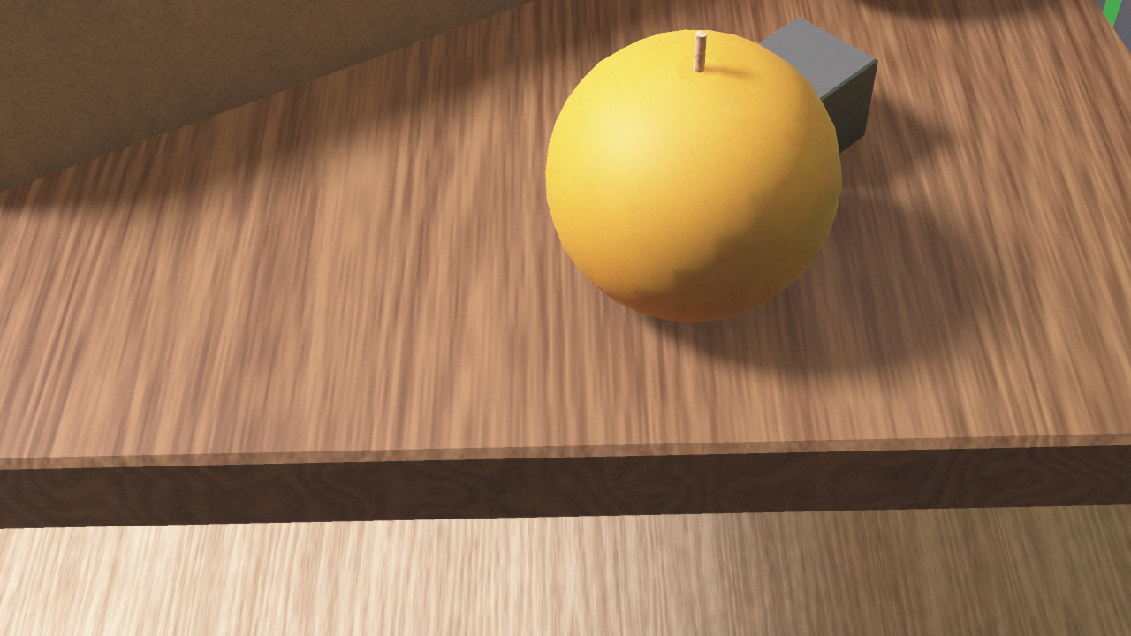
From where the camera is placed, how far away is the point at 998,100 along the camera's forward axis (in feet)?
1.36

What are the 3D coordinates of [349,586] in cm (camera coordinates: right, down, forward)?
(-17.9, 22.3, 114.7)

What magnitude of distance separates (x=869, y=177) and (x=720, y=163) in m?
0.10

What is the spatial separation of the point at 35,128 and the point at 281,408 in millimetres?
119

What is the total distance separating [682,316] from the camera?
338 mm

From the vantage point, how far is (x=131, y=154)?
1.340 ft

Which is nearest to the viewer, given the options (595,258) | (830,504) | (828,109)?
(595,258)

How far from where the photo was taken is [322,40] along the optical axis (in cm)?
42.1

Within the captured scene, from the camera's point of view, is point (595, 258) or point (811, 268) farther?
point (811, 268)

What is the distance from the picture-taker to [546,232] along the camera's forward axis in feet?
1.26

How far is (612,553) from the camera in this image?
1163 millimetres

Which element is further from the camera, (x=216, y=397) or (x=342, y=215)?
(x=342, y=215)

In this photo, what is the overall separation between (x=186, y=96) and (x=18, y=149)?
0.05 m

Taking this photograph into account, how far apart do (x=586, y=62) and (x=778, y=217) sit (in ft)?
0.44

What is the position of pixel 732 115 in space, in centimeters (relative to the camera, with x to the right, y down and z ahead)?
(3.8, -4.6, 31.4)

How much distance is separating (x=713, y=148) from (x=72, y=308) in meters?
0.18

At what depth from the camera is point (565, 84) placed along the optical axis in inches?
16.75

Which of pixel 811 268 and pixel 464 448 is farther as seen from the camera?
pixel 811 268

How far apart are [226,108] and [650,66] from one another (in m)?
0.15

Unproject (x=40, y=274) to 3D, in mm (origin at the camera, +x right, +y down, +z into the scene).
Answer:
(-143, -12, 377)

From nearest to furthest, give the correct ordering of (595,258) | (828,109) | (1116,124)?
1. (595,258)
2. (828,109)
3. (1116,124)

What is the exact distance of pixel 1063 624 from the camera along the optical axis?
1.11m

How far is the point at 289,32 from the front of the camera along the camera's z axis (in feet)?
1.36
